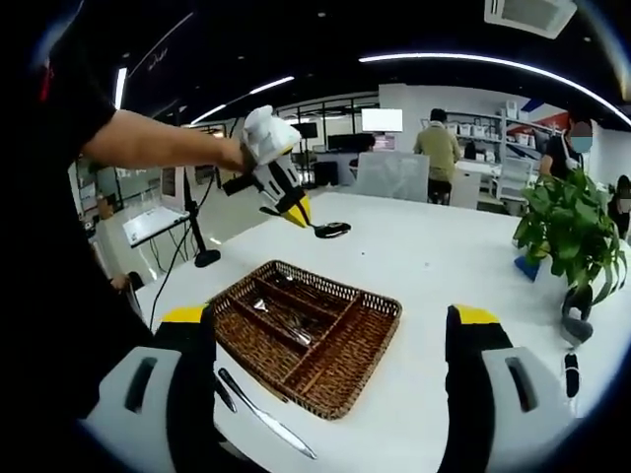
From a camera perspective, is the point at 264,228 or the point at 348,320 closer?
the point at 348,320

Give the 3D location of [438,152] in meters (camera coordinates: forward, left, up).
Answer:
(1.920, -1.199, 0.726)

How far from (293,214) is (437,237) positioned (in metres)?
0.577

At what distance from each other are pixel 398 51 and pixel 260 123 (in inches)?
156.63

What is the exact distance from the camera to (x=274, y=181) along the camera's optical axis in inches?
12.88

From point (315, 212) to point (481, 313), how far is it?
923 millimetres

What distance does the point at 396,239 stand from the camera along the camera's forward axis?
69.6 centimetres

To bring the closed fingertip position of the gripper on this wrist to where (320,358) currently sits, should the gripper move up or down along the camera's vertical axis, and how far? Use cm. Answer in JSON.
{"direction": "down", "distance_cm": 18.2}

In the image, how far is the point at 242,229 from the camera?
2.852 m

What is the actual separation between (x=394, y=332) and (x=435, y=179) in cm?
208.2

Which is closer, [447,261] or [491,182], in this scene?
[447,261]

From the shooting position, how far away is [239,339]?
0.338 metres

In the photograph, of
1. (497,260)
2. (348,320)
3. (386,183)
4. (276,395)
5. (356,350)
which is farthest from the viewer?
(386,183)

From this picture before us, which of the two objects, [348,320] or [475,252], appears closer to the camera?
[348,320]

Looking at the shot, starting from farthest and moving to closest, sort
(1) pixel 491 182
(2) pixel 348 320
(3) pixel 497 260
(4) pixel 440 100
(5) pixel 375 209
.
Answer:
1. (4) pixel 440 100
2. (1) pixel 491 182
3. (5) pixel 375 209
4. (3) pixel 497 260
5. (2) pixel 348 320

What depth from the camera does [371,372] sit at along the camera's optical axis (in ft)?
0.845

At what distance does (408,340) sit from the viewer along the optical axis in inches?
13.08

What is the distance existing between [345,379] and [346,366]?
0.029 m

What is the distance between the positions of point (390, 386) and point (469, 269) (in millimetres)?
428

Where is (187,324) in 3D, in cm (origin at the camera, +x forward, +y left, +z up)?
(7.3, 6.6, -5.0)

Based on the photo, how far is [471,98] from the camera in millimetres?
3363

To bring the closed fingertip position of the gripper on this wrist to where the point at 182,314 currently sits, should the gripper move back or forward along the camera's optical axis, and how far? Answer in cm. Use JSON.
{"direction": "back", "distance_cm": 4.8}

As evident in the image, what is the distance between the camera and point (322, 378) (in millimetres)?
265

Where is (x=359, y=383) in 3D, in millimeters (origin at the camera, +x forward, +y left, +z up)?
(216, -45, -224)

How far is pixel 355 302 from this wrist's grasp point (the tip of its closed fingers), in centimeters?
28.9

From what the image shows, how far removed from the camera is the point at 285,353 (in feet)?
1.035

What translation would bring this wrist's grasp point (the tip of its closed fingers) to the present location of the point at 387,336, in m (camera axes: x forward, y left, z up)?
(0.167, -0.090, -0.137)
